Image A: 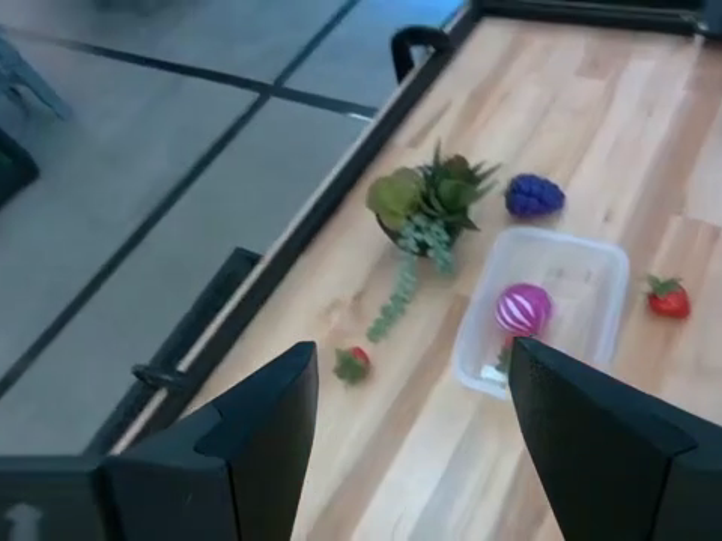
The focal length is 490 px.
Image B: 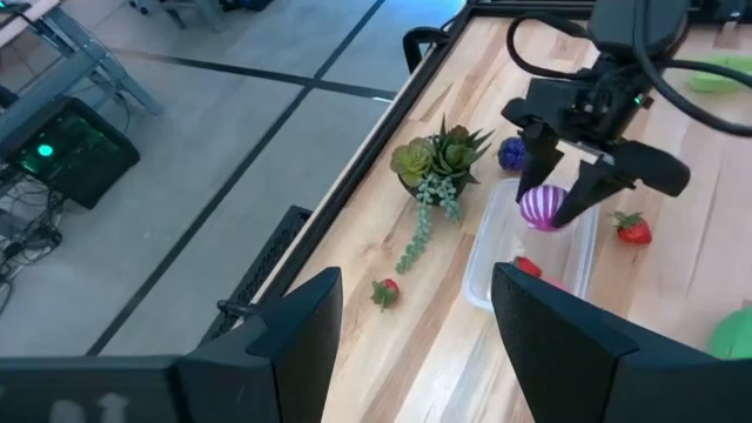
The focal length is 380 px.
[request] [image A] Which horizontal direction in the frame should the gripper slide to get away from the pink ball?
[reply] Left
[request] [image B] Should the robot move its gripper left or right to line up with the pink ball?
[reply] Right
